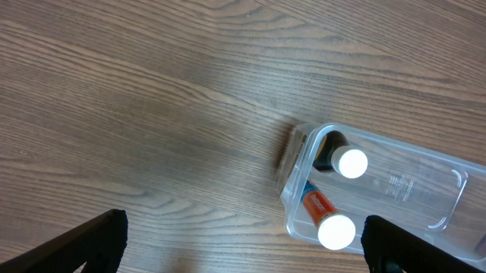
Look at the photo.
**I need the 3D location of the bottle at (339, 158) in the camera's coordinate frame (x right, y down, z forward). What is it in cm?**
[9.4, 2.1, 24.2]

